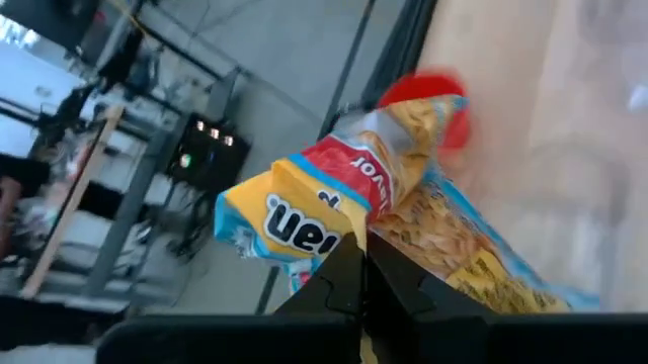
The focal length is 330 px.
- Would you say the snack packet near (344,197) is behind the surface at (163,226), depth-wise, from the camera's view? Return a boolean.
- False
- distance from camera to the surface at (324,174)? [cm]
- 11.0 cm
- Estimate how far the surface at (194,224) lies from the snack packet near (344,197) in the physical scene. [cm]
- 253.8 cm
- Depth comparison between the surface at (194,224) and the surface at (418,161): which is farther?
- The surface at (194,224)
- Estimate how far from the lens the surface at (232,116) is. [cm]
- 280.0 cm
- Which of these is closer to the viewer: the surface at (533,222) or the surface at (474,189)?
- The surface at (533,222)
